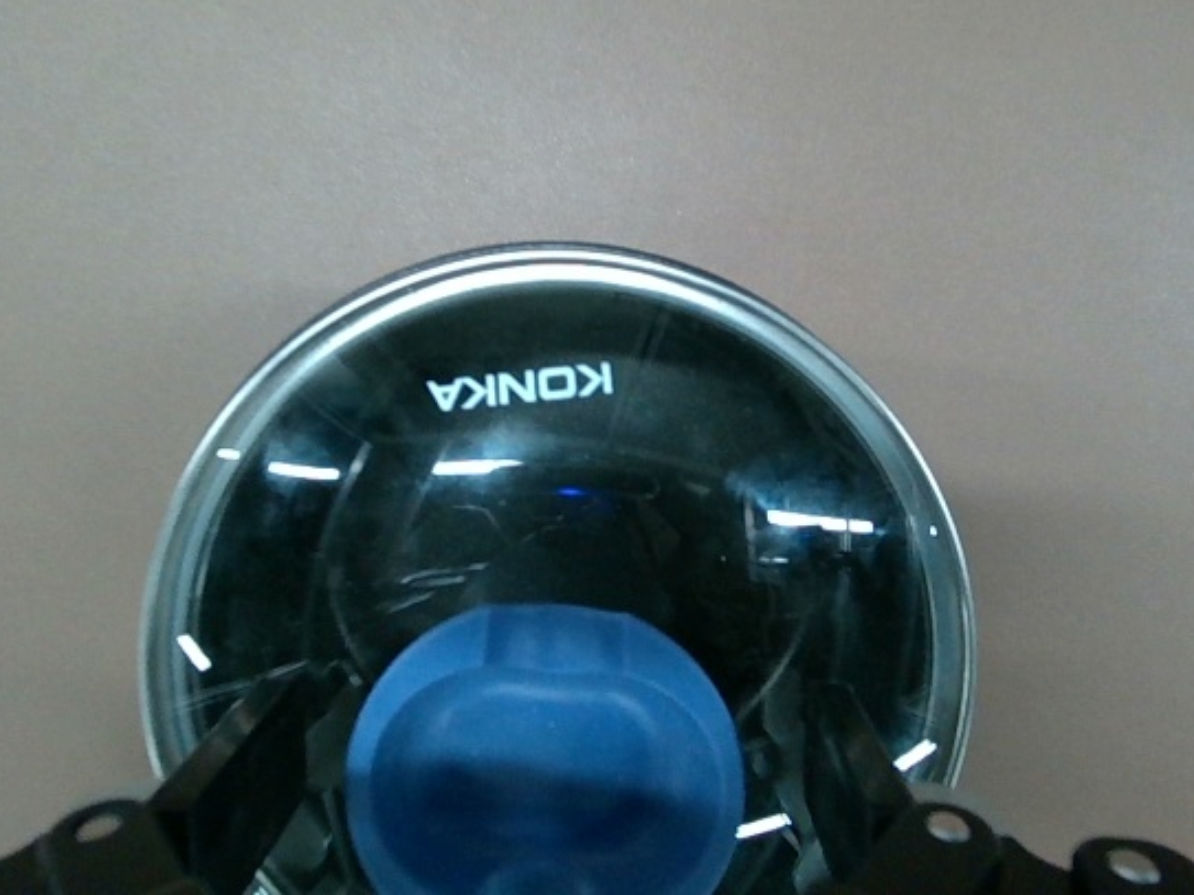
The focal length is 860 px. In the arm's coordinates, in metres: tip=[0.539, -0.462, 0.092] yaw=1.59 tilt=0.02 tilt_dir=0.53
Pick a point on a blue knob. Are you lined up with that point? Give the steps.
Blue knob: pixel (544, 746)
Going straight down, the gripper lands at: (558, 699)
Offset right in the picture ≈ -0.001 m
Offset up in the picture ≈ 0.009 m (measured in the arm's xy plane; from this camera angle, the point appears below the landing spot)
Picture right, in the arm's axes = (cos(yaw), sin(yaw)) = (cos(1.59), sin(1.59)) = (-0.019, 1.000)
Picture up, in the arm's axes = (-sin(yaw), cos(yaw)) = (-1.000, -0.019)
Move = offset right × picture right + offset up × picture up = -0.001 × (-0.019, 1.000) + 0.009 × (-1.000, -0.019) = (-0.009, -0.001) m
New position = tip + move = (0.539, -0.462) + (-0.009, -0.001) = (0.530, -0.463) m
Distance to move = √((-0.009)² + (-0.001)²) = 0.009 m
Lined up (within 0.02 m)? 0.009 < 0.02, so yes
